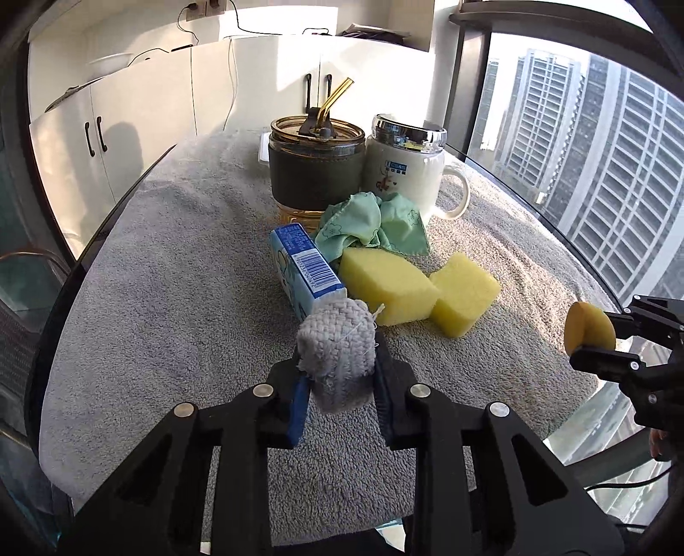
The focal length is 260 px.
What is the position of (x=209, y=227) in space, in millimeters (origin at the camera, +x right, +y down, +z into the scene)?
(-148, -52, 270)

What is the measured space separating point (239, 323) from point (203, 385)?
5.6 centimetres

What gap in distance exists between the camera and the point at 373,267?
181mm

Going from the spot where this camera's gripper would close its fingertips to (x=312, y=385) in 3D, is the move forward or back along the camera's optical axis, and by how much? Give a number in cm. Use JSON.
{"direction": "back", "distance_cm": 3.7}

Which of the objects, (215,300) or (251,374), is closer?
(251,374)

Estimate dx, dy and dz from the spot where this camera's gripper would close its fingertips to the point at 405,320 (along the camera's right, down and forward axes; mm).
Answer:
(45, -3, 44)

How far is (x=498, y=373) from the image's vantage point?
0.167m

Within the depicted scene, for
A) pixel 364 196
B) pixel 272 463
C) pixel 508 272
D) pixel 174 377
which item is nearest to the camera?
pixel 272 463

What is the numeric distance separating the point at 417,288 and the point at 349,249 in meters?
0.059

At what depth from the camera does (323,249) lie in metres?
0.195

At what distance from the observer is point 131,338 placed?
0.527 ft

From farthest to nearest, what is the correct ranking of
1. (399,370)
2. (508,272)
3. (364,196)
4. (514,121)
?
(514,121)
(508,272)
(364,196)
(399,370)

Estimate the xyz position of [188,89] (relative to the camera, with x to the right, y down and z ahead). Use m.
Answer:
(-0.443, -0.541, 0.539)

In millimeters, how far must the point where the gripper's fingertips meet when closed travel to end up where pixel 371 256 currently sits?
86

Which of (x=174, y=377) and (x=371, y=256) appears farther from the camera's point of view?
(x=371, y=256)

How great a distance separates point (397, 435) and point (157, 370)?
172mm

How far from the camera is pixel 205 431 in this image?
62 mm

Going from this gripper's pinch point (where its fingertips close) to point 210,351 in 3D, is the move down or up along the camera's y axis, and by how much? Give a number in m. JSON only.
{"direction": "down", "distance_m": 0.021}

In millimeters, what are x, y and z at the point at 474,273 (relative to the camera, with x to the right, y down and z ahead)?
(118, 0, 209)

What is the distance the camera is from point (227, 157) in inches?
17.14

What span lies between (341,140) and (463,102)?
814 millimetres

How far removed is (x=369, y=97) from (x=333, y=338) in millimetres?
855

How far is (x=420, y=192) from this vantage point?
0.239 meters

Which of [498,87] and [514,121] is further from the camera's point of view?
[514,121]

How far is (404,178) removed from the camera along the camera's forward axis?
0.228 metres

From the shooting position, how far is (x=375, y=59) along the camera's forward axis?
2.012 ft

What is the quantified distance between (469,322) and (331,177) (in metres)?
0.158
